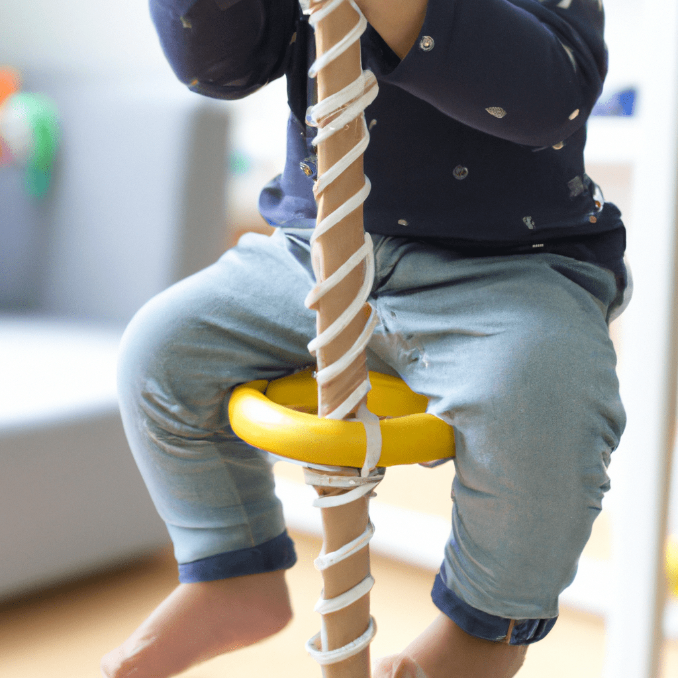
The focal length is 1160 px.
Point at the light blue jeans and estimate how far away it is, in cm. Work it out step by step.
Position in the image: (448, 355)
Edge pixels: (119, 378), (621, 432)
Size in pixels = √((621 − 119)² + (432 − 378)²) = 505 px
True size ≈ 32.4 cm
Depth = focal length × true size / size in pixels = 1160 × 32.4 / 505 = 74.4 cm
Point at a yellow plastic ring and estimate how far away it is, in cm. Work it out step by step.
Position in the image: (330, 437)
Edge pixels: (228, 413), (452, 435)
Size in pixels = √((452 − 228)² + (435 − 413)²) = 225 px
True size ≈ 12.8 cm
Depth = focal length × true size / size in pixels = 1160 × 12.8 / 225 = 66.0 cm
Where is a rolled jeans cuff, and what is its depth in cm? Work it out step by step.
Position in the image: (486, 620)
Edge pixels: (431, 596), (545, 637)
Size in pixels = √((545 − 431)² + (637 − 596)²) = 121 px
True size ≈ 7.5 cm
Depth = focal length × true size / size in pixels = 1160 × 7.5 / 121 = 71.9 cm
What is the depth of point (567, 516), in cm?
68.2
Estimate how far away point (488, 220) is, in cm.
76.5
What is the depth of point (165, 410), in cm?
80.3
